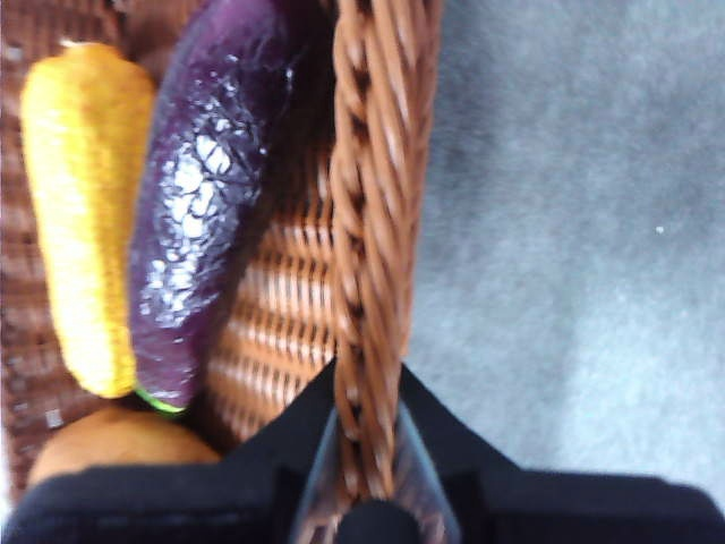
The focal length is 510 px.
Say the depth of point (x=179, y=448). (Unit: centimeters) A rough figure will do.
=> Looks like 19 cm.
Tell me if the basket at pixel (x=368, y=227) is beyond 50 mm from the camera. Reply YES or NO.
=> YES
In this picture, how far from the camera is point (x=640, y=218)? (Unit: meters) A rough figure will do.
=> Estimated at 0.14 m.
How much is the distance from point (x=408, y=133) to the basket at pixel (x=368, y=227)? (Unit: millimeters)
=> About 18 mm apart.
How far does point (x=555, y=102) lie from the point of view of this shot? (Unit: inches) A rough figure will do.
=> I'd estimate 6 in.
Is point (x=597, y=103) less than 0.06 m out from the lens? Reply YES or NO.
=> NO
